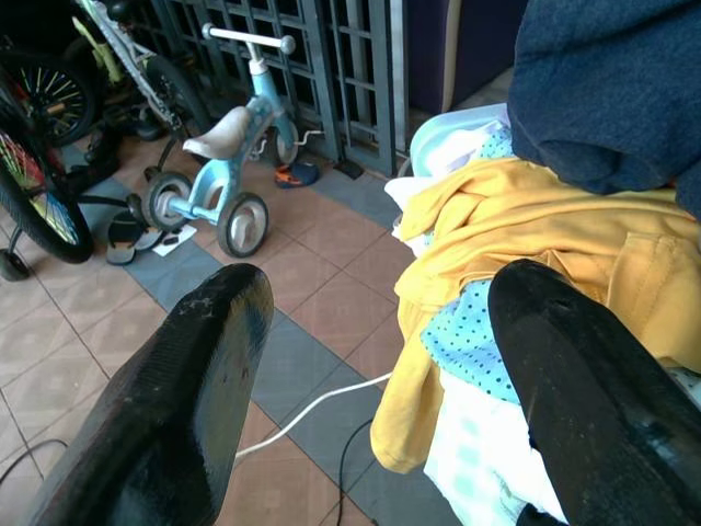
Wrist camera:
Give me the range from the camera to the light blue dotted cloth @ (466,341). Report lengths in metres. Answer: 0.218
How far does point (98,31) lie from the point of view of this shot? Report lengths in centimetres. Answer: 166.7
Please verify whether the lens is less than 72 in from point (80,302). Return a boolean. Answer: true
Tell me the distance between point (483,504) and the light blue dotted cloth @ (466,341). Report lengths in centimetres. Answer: 11.1
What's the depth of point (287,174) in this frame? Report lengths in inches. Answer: 55.5
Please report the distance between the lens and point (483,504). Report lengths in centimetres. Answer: 25.8
